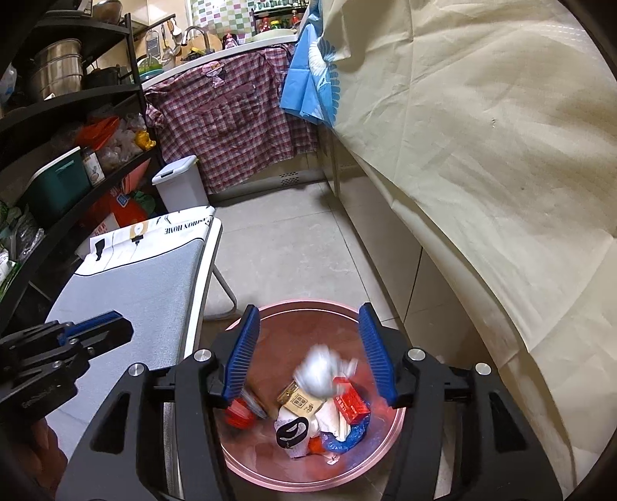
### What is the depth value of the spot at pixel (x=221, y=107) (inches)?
36.0

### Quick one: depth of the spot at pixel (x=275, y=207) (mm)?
1135

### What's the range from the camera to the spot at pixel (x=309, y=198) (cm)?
115.3

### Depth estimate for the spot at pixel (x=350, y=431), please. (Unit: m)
0.299

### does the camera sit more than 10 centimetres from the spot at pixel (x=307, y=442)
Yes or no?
yes

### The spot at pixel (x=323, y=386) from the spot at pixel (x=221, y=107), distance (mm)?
1160

